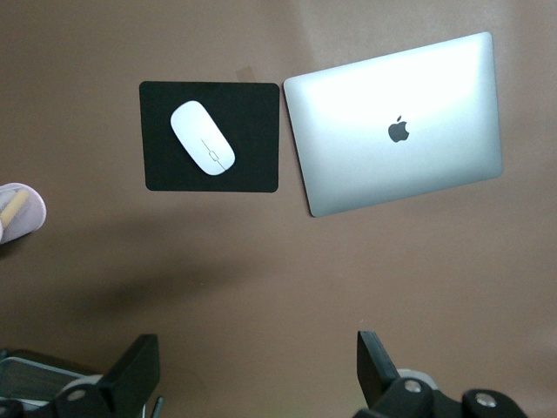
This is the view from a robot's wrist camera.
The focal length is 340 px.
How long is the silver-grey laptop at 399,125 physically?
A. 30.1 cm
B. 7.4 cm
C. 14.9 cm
A
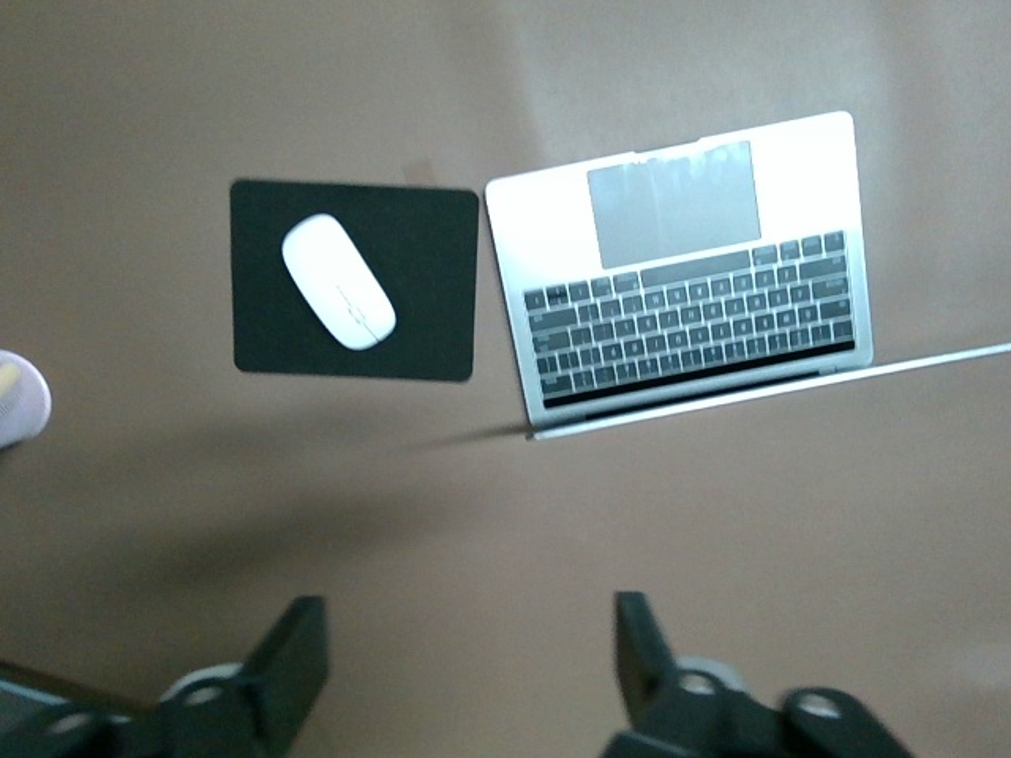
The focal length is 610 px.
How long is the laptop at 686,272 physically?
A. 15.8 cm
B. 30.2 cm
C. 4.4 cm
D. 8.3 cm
B
